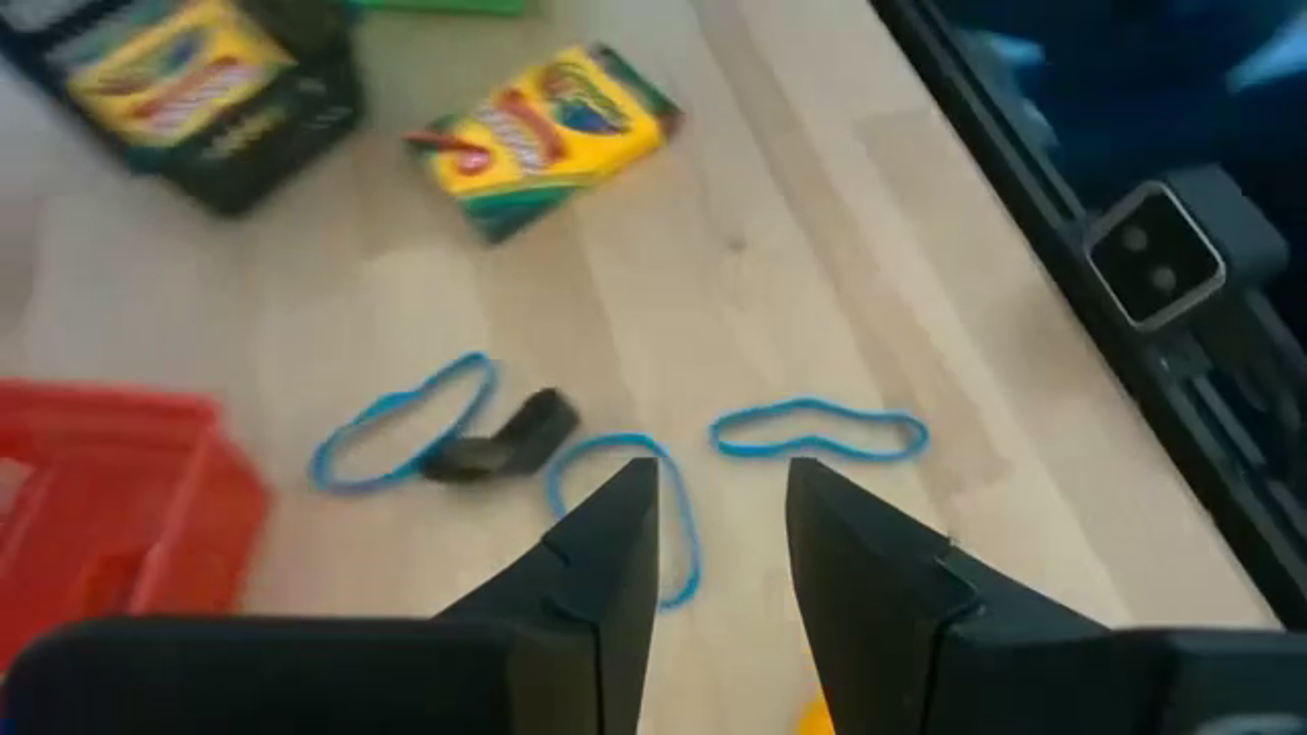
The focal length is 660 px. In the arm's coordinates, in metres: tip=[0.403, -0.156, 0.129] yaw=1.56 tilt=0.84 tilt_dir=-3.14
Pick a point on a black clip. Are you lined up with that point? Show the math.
Black clip: pixel (505, 437)
Spot straight below the gripper: (699, 610)
Offset right in the image ~ -0.068 m
Offset up in the image ~ 0.056 m
Image right, in the arm's axes = (cos(yaw), sin(yaw)) = (cos(1.56), sin(1.56)) = (0.011, 1.000)
Image up, in the arm's axes = (-sin(yaw), cos(yaw)) = (-1.000, 0.011)
Move = offset right * image right + offset up * image up = -0.068 * (0.011, 1.000) + 0.056 * (-1.000, 0.011) = (-0.057, -0.067) m
Goal = tip + move = (0.403, -0.156) + (-0.057, -0.067) = (0.346, -0.223) m
Distance to move = sqrt((-0.057)**2 + (-0.067)**2) = 0.088 m
Lined up (within 0.02 m)? 0.088 >= 0.02, so no
